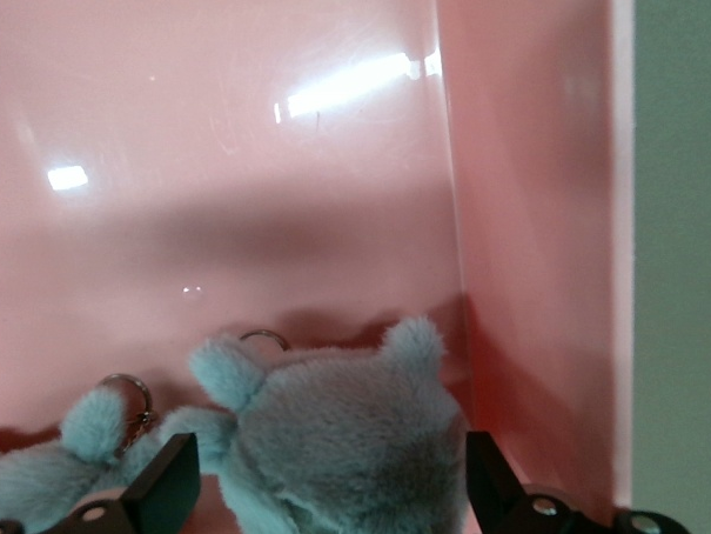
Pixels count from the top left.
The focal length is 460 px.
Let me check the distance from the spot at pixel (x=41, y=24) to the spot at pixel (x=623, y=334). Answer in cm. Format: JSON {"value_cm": 21}
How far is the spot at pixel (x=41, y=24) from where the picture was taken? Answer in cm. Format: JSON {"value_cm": 16}
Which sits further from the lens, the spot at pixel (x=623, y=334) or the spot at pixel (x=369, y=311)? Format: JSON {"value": "spot at pixel (x=369, y=311)"}
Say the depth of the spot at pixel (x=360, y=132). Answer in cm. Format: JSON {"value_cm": 17}
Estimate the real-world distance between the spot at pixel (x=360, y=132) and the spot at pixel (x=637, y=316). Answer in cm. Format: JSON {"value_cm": 14}
